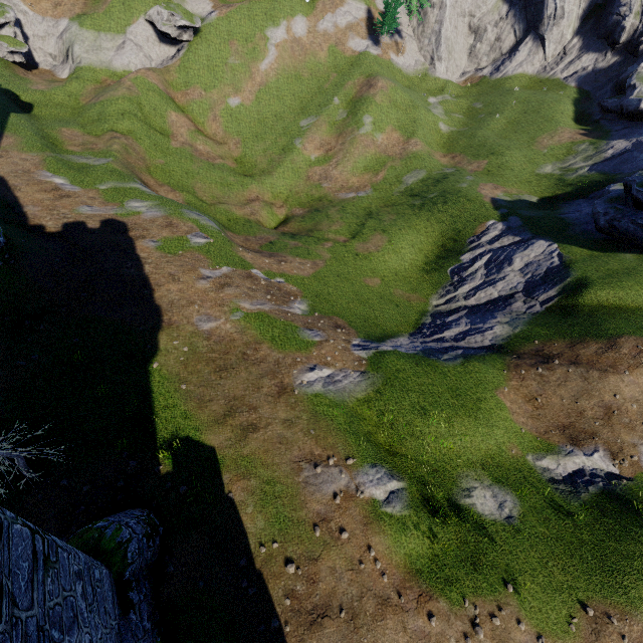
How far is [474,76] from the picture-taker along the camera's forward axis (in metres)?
59.8

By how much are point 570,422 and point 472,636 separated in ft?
41.9

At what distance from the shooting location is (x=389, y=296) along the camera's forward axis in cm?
3155

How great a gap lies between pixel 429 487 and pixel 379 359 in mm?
8217

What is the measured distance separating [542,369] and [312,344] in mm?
14926

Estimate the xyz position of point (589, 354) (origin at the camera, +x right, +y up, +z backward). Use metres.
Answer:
(17.61, -2.15, -21.14)

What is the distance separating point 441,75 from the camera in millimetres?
58719

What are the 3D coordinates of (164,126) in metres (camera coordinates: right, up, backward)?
(-20.77, 25.81, -42.47)

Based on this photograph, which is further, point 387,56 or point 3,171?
point 387,56

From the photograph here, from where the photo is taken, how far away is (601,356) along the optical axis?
68.1 feet

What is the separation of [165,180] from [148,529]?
3756 centimetres

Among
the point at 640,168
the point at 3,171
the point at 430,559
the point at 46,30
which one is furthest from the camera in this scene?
the point at 46,30

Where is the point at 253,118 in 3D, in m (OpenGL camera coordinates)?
(-10.40, 31.19, -49.28)

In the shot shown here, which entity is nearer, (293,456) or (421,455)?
(293,456)

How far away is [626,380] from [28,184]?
4601cm

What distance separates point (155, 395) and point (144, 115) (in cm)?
4139

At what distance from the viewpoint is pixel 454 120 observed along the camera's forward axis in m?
53.7

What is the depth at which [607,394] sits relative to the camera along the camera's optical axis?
19047 mm

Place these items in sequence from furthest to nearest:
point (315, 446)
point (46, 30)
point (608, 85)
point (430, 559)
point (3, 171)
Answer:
point (608, 85)
point (46, 30)
point (3, 171)
point (315, 446)
point (430, 559)

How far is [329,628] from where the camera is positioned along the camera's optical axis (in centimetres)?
1060

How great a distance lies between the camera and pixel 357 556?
12.4 meters

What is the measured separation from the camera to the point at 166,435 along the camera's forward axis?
15117mm

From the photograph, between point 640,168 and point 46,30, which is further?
point 46,30
